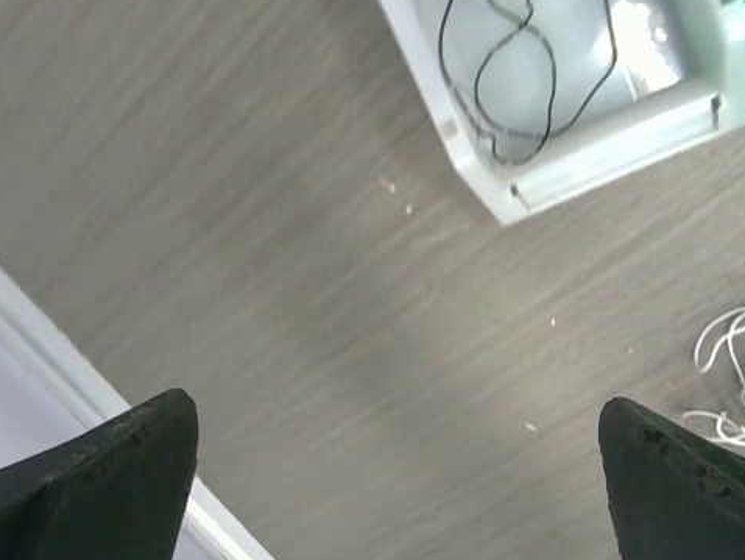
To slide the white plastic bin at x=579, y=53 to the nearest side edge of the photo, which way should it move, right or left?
Right
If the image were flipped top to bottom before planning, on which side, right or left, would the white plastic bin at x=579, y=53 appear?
Right
